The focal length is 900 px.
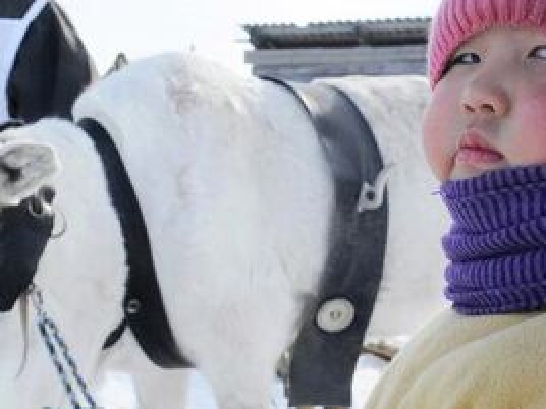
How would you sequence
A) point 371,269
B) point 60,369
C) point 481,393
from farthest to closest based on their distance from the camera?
point 371,269
point 60,369
point 481,393

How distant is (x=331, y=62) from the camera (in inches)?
502

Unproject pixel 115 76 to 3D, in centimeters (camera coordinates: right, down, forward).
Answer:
(-52, -42, 300)

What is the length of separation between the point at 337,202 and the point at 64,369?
997 mm

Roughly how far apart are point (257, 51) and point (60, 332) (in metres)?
10.8

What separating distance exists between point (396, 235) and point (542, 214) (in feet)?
7.32

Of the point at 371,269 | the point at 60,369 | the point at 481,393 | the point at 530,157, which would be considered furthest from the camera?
the point at 371,269

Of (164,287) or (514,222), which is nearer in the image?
(514,222)

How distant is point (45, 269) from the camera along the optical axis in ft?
8.38

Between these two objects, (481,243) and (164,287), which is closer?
(481,243)

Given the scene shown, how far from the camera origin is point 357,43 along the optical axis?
12663mm

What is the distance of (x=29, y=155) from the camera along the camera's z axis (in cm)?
238

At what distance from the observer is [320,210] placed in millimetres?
2886

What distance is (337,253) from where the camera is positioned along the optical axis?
289cm

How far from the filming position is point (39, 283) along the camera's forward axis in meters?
2.54

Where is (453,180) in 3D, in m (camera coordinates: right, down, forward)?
(0.20, -0.03, 1.02)

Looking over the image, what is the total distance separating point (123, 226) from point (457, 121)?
5.72ft

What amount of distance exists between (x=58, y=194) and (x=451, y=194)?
181 centimetres

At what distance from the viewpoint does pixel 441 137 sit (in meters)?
1.04

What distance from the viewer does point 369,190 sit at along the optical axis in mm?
2933

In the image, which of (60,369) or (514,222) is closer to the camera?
(514,222)

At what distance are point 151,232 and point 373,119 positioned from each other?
3.35ft

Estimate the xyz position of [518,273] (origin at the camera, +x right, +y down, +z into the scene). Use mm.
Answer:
(241, 68, 875)
